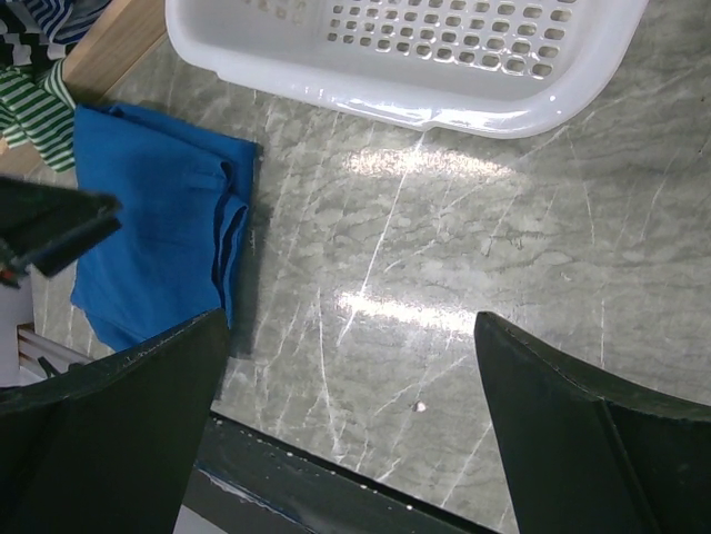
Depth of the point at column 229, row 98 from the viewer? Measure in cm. 40 centimetres
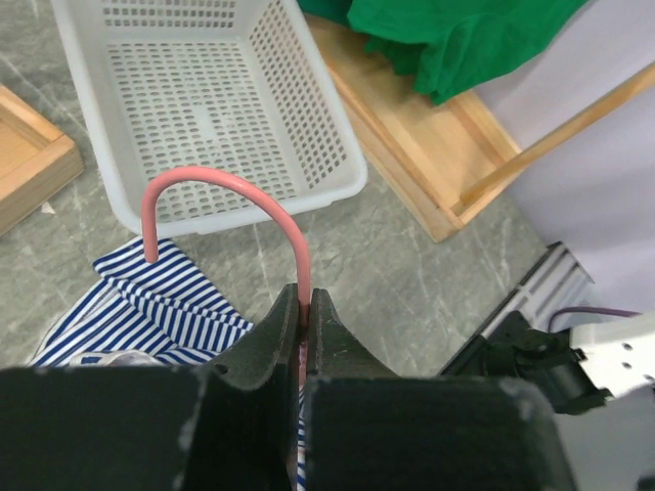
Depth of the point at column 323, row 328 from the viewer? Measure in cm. 10 centimetres
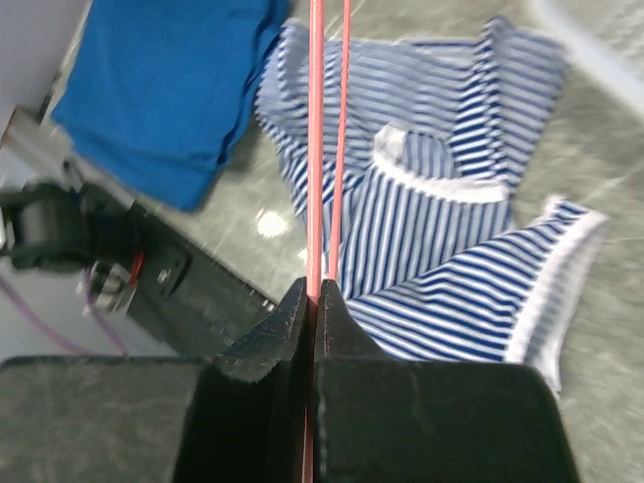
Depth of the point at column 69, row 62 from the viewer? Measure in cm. 58 centimetres
